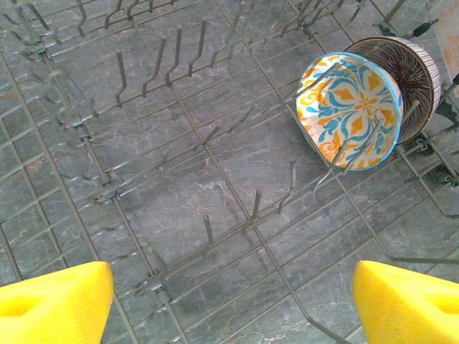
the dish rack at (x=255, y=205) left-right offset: Right by 3 centimetres.
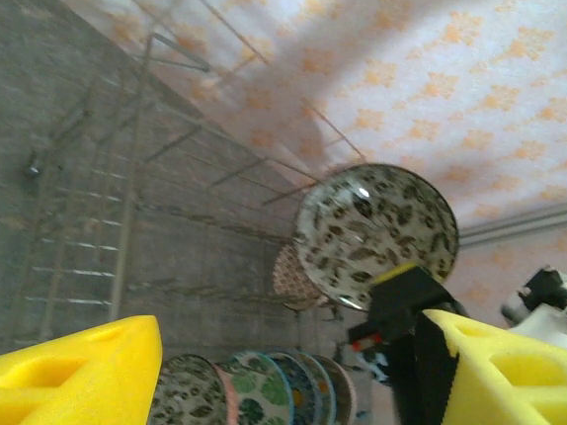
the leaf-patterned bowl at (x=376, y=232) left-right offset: Right by 7 centimetres.
